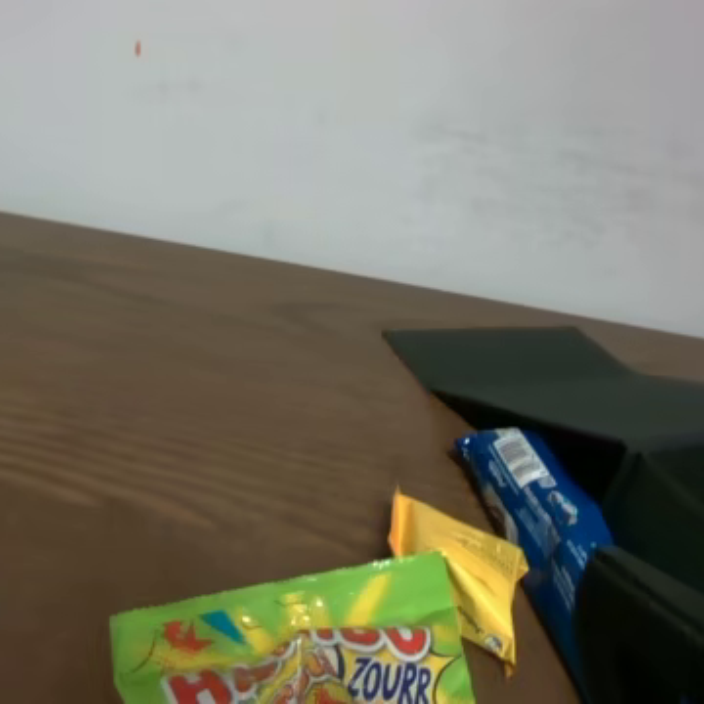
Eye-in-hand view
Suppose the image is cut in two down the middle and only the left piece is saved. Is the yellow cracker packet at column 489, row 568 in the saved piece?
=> No
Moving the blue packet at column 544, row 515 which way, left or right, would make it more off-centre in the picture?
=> Right
